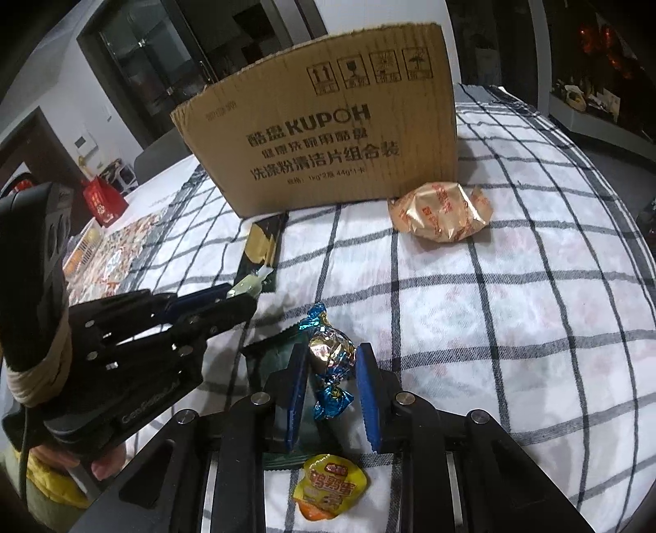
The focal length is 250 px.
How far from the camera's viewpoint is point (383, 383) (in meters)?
0.09

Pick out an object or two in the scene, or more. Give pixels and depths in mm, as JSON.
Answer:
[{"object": "sealed snack cup", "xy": [329, 488], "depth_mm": 96}, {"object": "flat sachet", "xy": [278, 361], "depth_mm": 152}, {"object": "foil candy", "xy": [329, 355], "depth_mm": 120}]

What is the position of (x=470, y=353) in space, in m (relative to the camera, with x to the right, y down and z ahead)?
(0.082, 0.042, 0.130)

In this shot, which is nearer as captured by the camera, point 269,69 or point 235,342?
point 269,69

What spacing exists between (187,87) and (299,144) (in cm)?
198.3

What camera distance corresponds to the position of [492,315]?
0.449 feet

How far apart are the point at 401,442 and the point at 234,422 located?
2.09 inches

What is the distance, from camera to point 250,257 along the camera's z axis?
8.57 inches

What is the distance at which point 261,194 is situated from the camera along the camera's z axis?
0.24 meters

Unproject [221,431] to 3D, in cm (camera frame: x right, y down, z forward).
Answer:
(-3.6, 4.9, 6.7)

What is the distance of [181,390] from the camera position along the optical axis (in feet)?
0.28

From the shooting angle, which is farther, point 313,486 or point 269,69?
point 269,69

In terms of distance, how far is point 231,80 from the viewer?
13.2 centimetres

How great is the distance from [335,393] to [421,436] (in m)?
0.06

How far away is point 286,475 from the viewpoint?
0.393ft

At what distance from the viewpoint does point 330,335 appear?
0.415 feet

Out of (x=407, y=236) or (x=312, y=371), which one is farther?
(x=407, y=236)

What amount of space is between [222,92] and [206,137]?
5.1 cm
